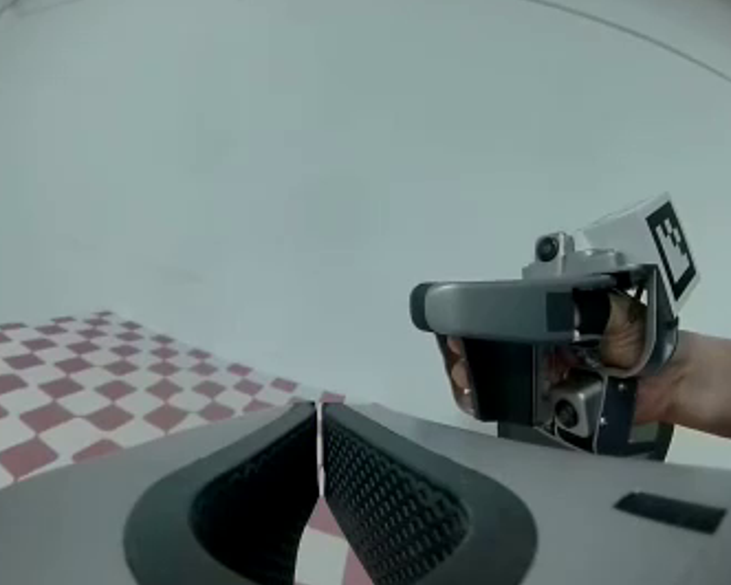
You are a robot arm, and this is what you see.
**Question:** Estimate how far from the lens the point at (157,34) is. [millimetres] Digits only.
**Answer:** 878

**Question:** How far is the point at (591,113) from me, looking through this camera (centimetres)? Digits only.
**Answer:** 85.8

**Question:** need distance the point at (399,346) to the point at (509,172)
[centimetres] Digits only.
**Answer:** 58.4

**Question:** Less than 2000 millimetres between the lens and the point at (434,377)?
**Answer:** yes

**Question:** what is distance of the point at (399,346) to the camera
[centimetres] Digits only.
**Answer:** 94.4

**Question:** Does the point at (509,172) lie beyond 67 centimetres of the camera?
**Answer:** yes

